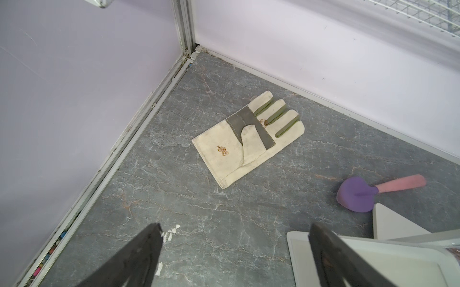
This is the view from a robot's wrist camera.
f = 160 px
depth of the glove at (250, 136):
386 mm
the glove at (250, 136) L-R distance from jaws:
43 mm to the right
